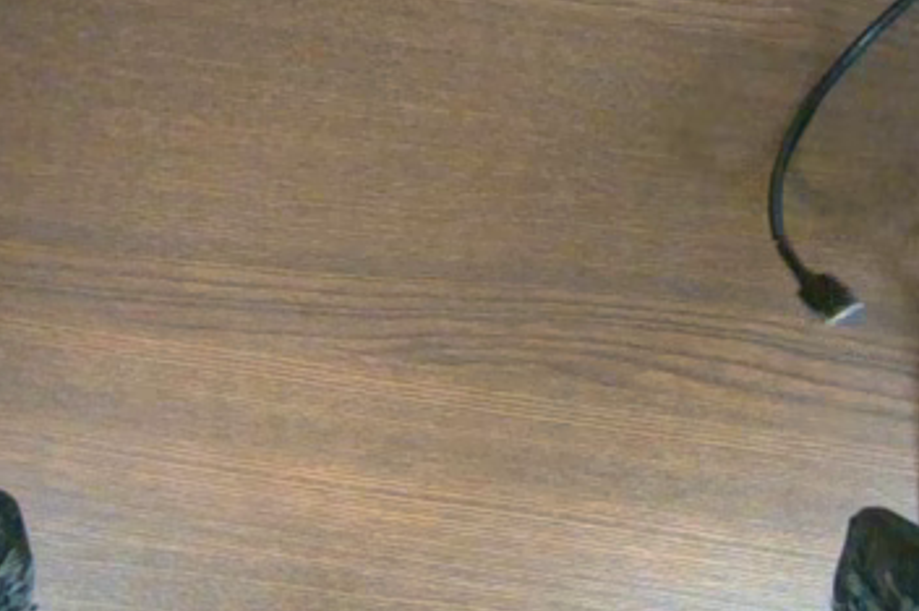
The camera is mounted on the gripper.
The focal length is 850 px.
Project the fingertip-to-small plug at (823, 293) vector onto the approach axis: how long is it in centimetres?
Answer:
27.0cm.
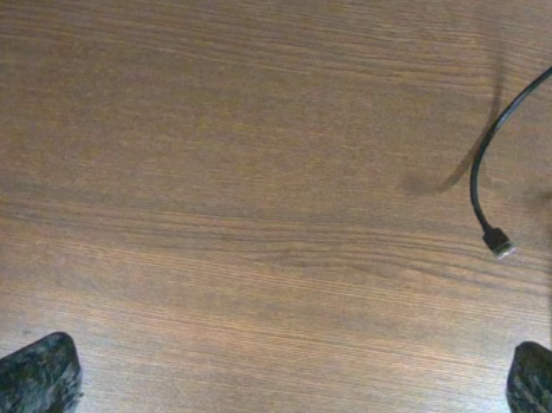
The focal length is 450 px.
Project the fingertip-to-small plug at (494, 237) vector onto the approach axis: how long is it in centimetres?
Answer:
26.0cm.
